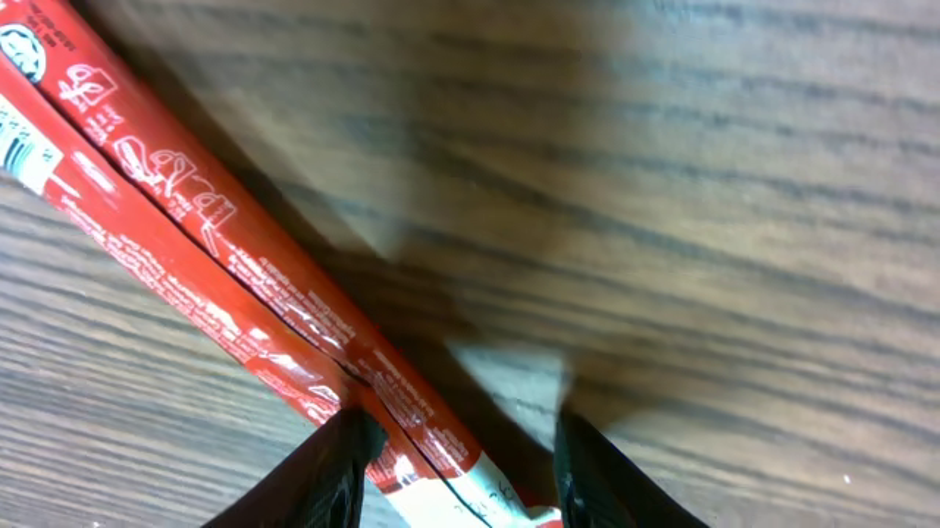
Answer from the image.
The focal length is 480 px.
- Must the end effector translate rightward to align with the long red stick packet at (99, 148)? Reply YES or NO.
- NO
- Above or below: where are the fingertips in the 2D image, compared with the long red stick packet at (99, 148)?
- below
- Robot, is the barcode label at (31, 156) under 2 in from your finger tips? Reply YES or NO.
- NO
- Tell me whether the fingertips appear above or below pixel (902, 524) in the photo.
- above
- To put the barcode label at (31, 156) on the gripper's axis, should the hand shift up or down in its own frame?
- up
